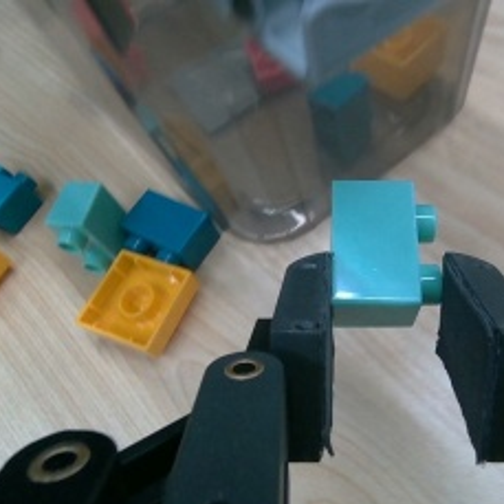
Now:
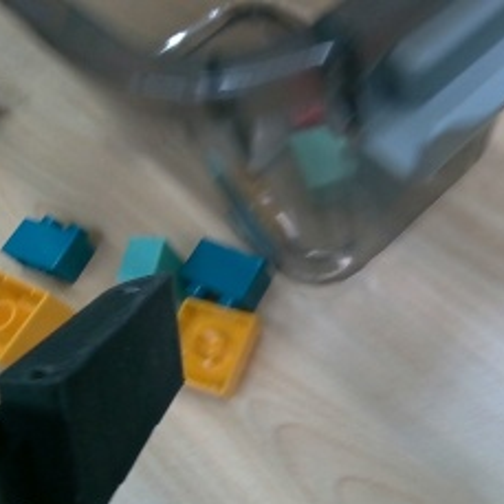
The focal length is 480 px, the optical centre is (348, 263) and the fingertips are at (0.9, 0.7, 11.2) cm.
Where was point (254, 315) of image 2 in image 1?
[191, 273]
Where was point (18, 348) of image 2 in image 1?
out of view
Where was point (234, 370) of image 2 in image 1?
[161, 328]
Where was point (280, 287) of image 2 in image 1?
[227, 244]
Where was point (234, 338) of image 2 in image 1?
[167, 295]
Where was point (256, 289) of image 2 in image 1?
[197, 245]
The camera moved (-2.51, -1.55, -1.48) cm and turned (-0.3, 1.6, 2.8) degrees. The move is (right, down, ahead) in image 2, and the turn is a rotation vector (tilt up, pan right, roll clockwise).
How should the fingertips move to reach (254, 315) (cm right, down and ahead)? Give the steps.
In image 1: (191, 273)
Lens distortion: small
Corrected for the turn = (191, 273) rotated by (0.3, -1.6, -2.8) degrees = (177, 279)
Shift in x = 177 − 254 = -77 px
Pixels from centre = 177 − 348 = -171 px
Depth = (focal length × move right − pixels from centre × move ahead) / shift = (480 × (-2.51) − (-171) × (-1.48)) / (-77) = (-1204.8 − 253.08) / (-77) = -1457.88 / (-77) = 18.9 cm
Right of the camera = (x − centre x) × depth / focal length = (254 − 348) × 18.9 / 480 = -3.7 cm
Down from the camera = (y − centre y) × depth / focal length = (315 − 263) × 18.9 / 480 = 2.0 cm
Offset = (right, down, depth) − fingertips = (-3.7, 2.0, 18.9) − (0.9, 0.7, 11.2) = (-4.6, 1.3, 7.7) cm
Between the fingers? no
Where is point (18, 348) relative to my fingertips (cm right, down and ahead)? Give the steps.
In image 1: out of view, so can't triangulate
Estimated depth ≈ 18.5 cm
Right of the camera = (x − centre x) × depth / focal length = (18 − 348) × 18.5 / 480 = -12.7 cm
Down from the camera = (y − centre y) × depth / focal length = (348 − 263) × 18.5 / 480 = 3.3 cm
Offset = (right, down, depth) − fingertips = (-12.7, 3.3, 18.5) − (0.9, 0.7, 11.2) = (-13.6, 2.6, 7.3) cm
Between the fingers? no
